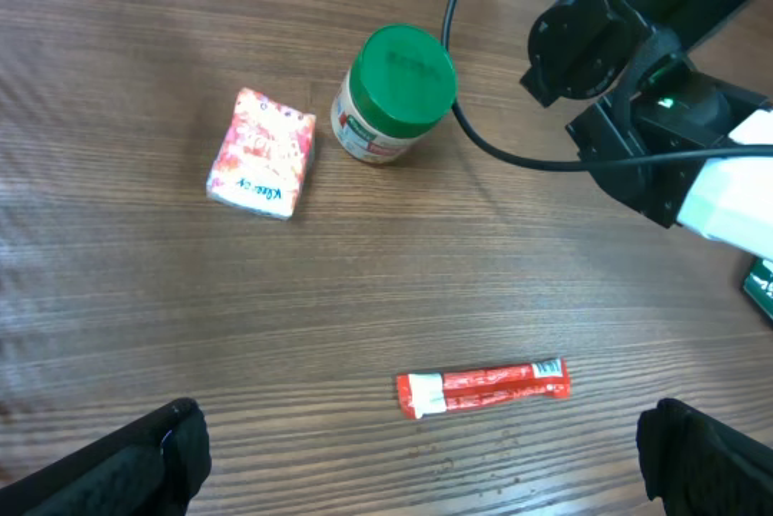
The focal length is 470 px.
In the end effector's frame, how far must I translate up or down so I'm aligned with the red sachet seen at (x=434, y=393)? You'd move 0.17 meters down.
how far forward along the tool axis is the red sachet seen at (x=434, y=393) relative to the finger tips The red sachet seen at (x=434, y=393): 0.20 meters.
